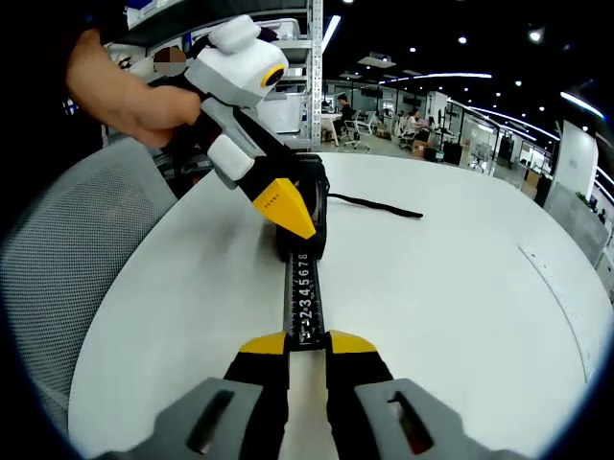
(1) For my lab report, what is the width of the tape measure at (305, 330)?
[1] 2.5cm [2] 1.4cm
Solution: 1
